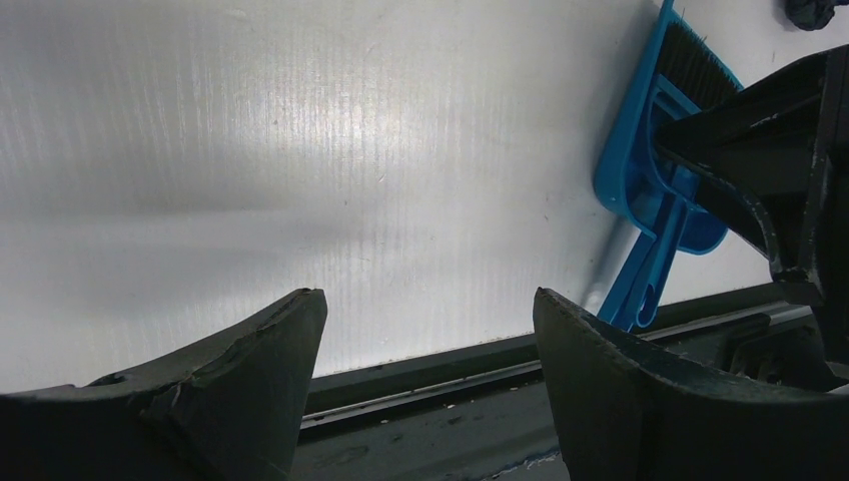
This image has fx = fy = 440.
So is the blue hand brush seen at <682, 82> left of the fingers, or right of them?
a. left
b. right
b

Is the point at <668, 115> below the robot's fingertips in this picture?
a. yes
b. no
b

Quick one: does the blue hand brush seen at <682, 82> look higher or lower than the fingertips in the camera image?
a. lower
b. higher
b

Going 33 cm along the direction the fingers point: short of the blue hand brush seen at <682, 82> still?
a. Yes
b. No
b

